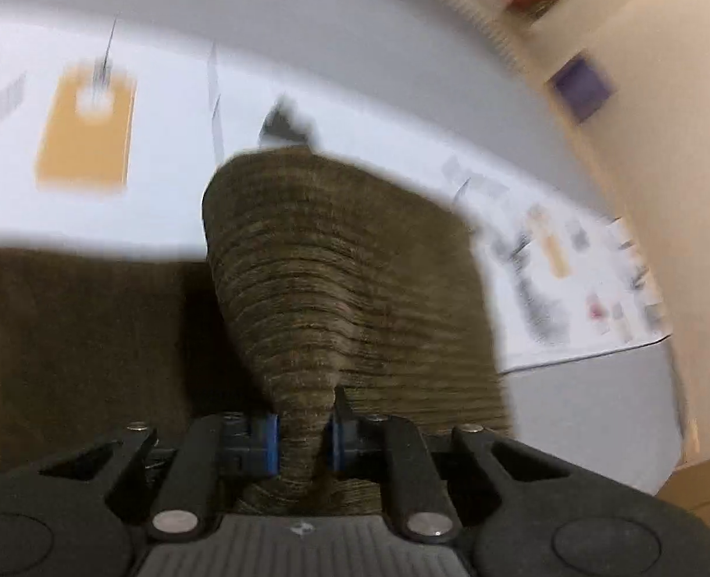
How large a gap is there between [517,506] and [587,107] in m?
1.732

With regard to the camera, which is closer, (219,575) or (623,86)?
(219,575)

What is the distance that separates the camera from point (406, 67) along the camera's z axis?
609 mm

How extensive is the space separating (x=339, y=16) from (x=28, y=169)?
533mm

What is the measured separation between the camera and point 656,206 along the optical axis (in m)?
1.226

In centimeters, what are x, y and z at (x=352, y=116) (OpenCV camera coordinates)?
(0.0, -18.2, 43.4)

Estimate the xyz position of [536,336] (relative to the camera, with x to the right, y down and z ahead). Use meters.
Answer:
(0.206, 0.053, 0.460)

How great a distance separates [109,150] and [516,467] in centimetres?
27.9

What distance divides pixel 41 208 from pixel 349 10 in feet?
2.003

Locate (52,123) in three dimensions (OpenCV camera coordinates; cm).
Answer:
(-19.4, -11.0, 21.7)

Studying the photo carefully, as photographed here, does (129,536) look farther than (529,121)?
No

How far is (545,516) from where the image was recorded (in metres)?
0.061

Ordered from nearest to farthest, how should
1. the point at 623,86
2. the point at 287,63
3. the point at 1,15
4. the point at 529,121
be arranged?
the point at 1,15 → the point at 287,63 → the point at 529,121 → the point at 623,86

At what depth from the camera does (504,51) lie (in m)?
1.303

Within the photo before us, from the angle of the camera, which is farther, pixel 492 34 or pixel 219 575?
pixel 492 34

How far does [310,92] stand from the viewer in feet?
1.345

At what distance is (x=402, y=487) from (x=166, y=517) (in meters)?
0.041

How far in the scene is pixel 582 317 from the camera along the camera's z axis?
588 mm

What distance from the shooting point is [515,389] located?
387mm

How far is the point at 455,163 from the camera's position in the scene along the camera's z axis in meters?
0.534

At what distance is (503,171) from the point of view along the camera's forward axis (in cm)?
63.9

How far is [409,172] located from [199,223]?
25.9 cm

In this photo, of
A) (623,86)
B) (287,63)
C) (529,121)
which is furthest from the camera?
(623,86)
